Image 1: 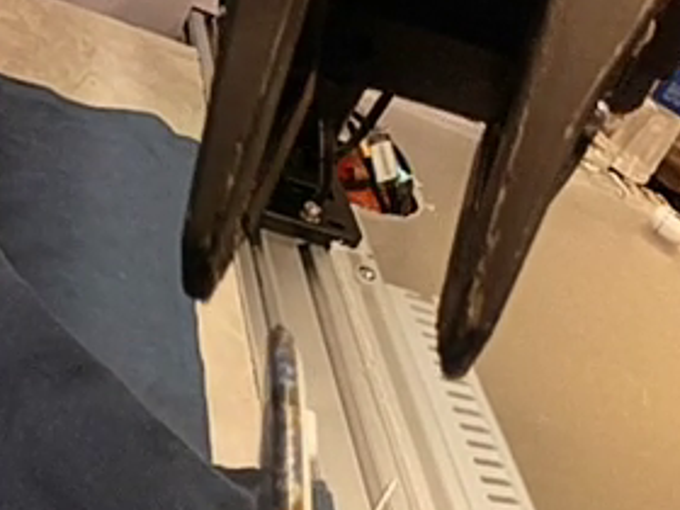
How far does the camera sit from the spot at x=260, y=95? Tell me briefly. Estimated at 109 mm.
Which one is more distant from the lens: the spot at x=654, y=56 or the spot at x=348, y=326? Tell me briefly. I'd go with the spot at x=348, y=326.
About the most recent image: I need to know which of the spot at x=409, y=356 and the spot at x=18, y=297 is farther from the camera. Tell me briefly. The spot at x=409, y=356 is further.
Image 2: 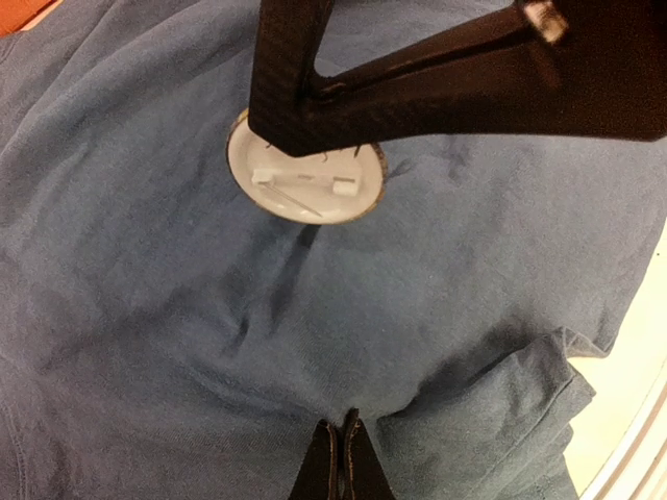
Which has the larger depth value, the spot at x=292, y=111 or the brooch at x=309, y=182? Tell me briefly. The brooch at x=309, y=182, I'd say.
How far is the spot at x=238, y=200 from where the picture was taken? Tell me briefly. It's roughly 151 mm from the lens.
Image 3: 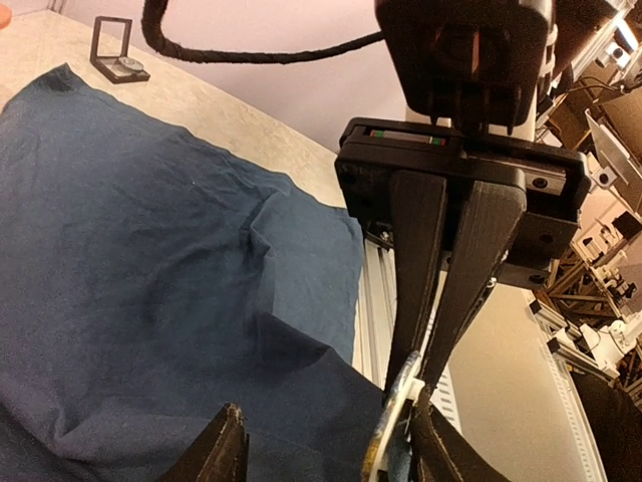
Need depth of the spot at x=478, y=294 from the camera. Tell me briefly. Approximately 104 mm.
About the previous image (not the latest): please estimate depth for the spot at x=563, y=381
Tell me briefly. The spot at x=563, y=381 sits about 130 mm away.
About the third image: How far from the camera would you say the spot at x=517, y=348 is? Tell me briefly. 523 mm.
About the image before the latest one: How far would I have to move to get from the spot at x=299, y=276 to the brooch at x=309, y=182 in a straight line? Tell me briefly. Around 57 mm, point to point.
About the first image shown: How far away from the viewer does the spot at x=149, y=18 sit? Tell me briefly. Its depth is about 682 mm.
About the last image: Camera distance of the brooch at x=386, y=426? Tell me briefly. 80 mm or so.
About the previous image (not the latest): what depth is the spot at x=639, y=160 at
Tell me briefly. Maybe 175 mm.
